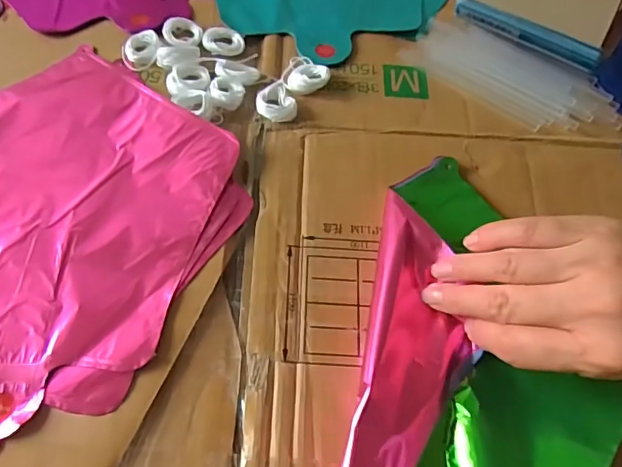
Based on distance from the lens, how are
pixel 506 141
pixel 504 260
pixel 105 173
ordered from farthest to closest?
pixel 506 141 > pixel 105 173 > pixel 504 260

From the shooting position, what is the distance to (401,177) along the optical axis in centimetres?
33.7

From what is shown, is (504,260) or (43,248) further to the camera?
(43,248)

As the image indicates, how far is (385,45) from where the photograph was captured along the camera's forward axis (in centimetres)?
39.2

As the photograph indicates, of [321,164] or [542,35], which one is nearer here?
[321,164]

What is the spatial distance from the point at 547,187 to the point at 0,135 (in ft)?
1.265

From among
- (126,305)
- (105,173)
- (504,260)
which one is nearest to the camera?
(504,260)

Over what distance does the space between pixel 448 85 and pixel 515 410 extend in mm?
236

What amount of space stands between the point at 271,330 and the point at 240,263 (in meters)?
0.048

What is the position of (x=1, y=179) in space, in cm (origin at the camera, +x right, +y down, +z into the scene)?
(-21.0, -3.6, 31.5)

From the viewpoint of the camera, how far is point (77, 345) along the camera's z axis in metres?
0.272

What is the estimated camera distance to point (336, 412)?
0.905 feet

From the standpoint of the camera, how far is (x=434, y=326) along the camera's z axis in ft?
0.929

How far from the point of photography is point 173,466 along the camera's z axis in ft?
0.843

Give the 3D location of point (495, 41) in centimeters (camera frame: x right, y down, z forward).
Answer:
(14.6, -15.3, 39.7)

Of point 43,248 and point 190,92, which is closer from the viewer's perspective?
point 43,248

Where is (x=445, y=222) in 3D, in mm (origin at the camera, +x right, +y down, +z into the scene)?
(88, -7, 322)

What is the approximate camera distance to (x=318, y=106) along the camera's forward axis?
0.358 meters

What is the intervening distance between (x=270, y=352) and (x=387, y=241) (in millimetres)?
98

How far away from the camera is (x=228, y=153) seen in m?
0.325

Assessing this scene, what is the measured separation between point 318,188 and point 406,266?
8.1cm

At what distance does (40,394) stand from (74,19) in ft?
0.976

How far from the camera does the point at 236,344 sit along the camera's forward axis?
0.947ft
